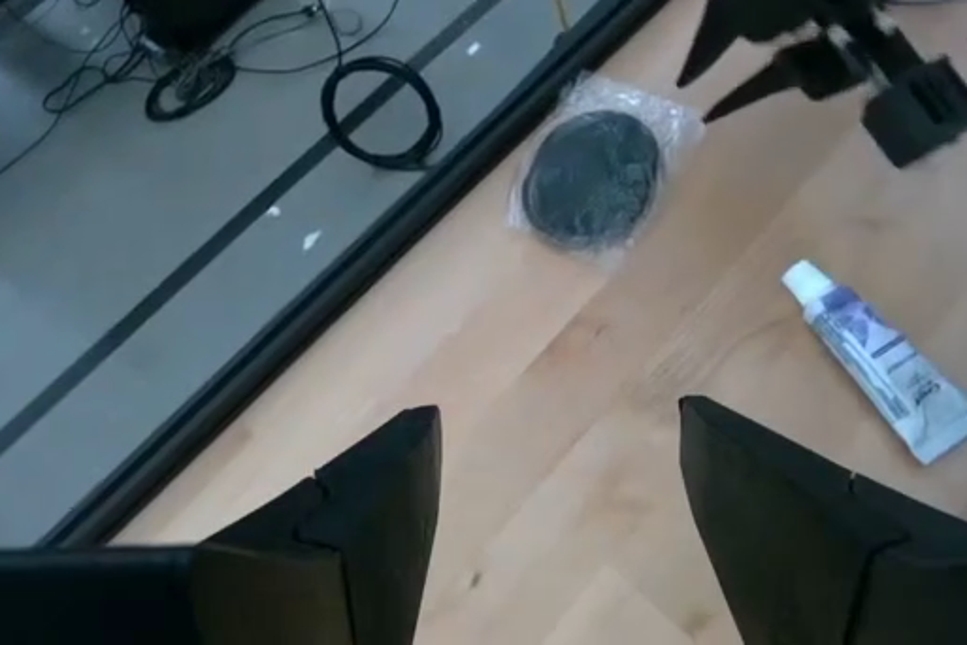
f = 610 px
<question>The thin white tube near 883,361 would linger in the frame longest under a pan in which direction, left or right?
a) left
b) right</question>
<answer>b</answer>
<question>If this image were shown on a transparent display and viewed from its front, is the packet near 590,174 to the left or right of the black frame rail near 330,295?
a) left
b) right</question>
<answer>b</answer>
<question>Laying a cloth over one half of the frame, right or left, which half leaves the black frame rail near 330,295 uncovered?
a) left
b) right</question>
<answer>b</answer>
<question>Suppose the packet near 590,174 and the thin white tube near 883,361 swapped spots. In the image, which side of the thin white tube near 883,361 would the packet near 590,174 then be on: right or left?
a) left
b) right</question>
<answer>b</answer>
